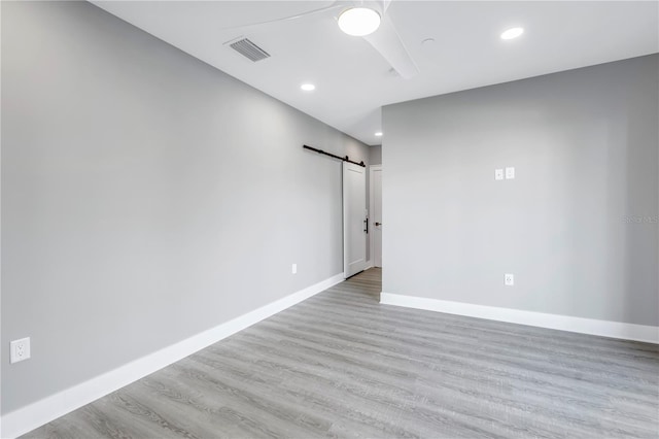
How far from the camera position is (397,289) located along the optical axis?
3951mm

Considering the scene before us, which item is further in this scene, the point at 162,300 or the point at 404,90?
the point at 404,90

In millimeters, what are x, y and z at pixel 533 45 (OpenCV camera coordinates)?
(1741, -1478, 2545)

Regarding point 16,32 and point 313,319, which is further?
point 313,319

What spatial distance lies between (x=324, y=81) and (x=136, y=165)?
2.01m

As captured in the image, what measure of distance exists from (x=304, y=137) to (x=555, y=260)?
11.0 feet

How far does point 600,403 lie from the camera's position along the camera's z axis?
1908 mm

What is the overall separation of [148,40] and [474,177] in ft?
11.3

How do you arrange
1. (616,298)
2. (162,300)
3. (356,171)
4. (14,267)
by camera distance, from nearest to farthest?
(14,267) < (162,300) < (616,298) < (356,171)

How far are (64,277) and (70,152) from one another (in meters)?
0.79

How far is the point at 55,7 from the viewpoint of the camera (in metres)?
1.83

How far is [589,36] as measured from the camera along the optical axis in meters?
2.42

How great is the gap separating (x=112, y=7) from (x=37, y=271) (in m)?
1.79

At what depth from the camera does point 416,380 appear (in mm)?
2180

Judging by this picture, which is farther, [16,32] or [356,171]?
[356,171]

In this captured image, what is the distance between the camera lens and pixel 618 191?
2.86 metres

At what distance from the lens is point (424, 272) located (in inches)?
149

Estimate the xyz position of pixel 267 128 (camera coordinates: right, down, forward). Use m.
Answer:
(-0.74, -1.08, 3.56)

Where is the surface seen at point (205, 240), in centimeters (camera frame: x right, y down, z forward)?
(-116, 20, 280)

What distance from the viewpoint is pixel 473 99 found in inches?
136

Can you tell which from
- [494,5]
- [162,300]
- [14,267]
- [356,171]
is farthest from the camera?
[356,171]

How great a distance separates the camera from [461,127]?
354 centimetres

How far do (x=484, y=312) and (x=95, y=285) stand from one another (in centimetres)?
371
